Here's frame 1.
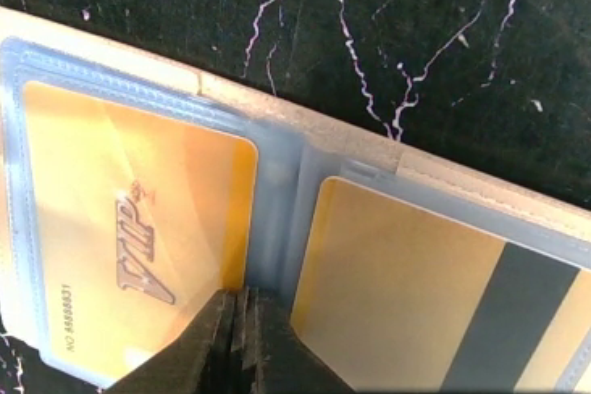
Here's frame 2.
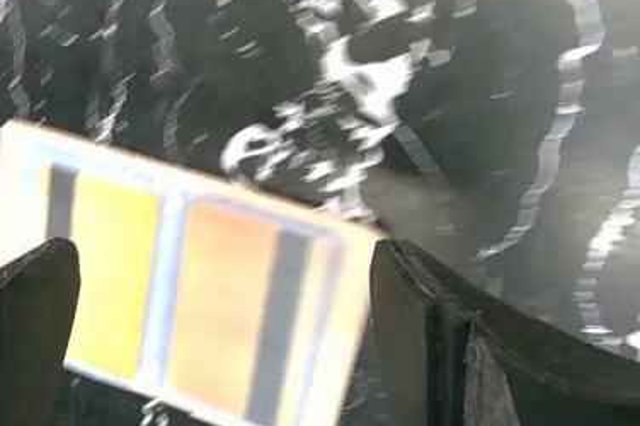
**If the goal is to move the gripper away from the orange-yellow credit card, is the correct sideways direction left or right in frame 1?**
right

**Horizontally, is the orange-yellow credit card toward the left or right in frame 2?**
left

